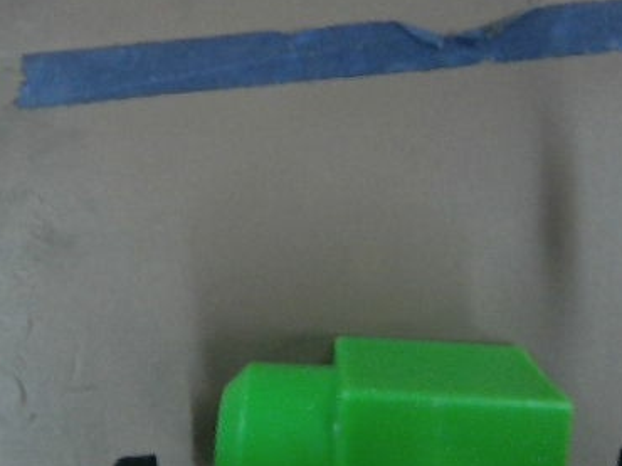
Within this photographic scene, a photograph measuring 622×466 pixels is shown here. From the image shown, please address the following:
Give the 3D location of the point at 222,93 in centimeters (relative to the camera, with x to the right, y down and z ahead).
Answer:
(-1.7, -2.7, 14.9)

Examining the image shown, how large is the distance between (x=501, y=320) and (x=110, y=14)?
9.7 centimetres

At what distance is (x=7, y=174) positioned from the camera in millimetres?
151

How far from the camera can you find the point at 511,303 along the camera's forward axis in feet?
0.517

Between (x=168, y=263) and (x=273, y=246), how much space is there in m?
0.021

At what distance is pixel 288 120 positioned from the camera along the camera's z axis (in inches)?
5.93

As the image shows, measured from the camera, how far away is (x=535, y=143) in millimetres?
152

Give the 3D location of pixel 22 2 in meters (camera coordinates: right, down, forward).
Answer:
(-0.054, -0.043, 0.146)

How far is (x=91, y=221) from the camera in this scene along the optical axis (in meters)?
0.153

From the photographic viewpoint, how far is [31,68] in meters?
0.148

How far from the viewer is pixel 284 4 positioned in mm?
147

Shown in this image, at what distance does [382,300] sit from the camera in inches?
6.18

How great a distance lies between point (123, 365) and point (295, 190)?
0.049 metres

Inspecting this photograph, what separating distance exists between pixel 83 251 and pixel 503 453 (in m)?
0.086

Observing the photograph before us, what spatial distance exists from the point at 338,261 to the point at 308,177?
0.058 ft

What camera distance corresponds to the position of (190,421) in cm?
16.0

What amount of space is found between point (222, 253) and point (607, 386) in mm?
83

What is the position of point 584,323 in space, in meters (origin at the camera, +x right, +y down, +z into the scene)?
(0.055, 0.018, 0.158)
